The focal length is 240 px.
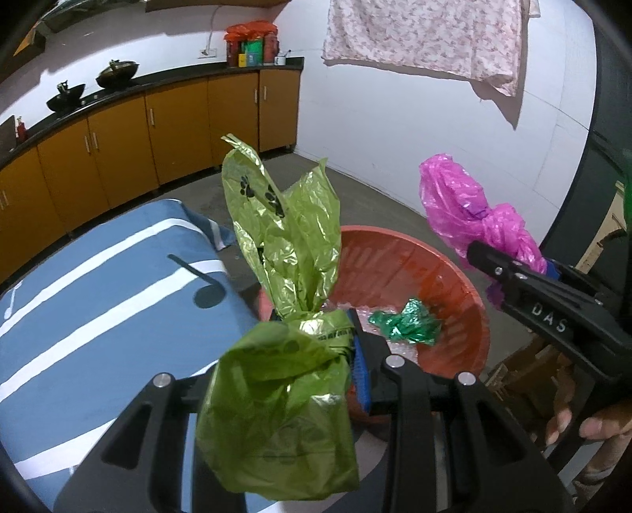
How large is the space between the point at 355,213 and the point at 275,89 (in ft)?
3.653

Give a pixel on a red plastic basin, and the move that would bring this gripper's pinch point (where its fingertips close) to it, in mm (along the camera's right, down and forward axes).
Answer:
(457,284), offset (200, 2, 168)

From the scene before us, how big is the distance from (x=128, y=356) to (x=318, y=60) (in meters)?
1.899

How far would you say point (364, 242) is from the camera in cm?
36.5

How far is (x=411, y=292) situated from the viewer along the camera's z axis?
1.228ft

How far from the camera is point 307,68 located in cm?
140.5

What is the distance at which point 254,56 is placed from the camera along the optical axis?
4.342ft

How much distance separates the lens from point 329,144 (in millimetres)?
1648

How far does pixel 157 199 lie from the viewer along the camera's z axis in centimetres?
131.0

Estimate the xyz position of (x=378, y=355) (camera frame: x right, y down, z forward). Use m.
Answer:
(0.024, 0.037, 0.085)

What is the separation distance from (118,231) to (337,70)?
5.272 feet

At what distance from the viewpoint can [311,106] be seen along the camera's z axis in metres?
1.579

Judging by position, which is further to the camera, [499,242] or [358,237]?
[358,237]

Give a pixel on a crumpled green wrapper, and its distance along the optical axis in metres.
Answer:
(407, 321), 0.330 metres

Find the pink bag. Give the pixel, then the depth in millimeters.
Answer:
(473, 213), 141 millimeters

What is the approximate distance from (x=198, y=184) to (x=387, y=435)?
1685 mm

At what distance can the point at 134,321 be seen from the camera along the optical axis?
0.202m

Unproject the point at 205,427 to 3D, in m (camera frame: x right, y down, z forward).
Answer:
(-0.031, 0.047, 0.051)

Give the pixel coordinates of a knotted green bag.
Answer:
(284, 322)

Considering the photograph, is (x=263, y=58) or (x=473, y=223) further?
(x=263, y=58)

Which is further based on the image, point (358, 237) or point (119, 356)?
point (358, 237)
